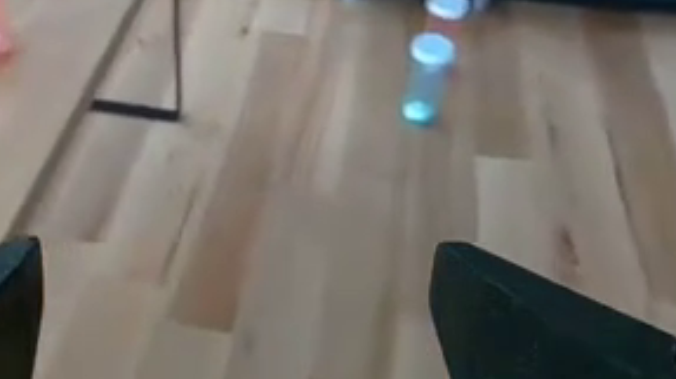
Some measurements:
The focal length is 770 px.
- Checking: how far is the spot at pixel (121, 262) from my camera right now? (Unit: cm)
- 44.6 cm
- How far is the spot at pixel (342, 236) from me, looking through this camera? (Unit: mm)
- 480 mm
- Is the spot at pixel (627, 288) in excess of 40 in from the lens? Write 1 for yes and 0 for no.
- 0
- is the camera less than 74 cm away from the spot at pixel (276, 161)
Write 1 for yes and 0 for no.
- 1
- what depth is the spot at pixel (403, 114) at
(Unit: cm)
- 56.8 cm
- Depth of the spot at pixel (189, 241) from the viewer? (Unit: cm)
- 46.4 cm
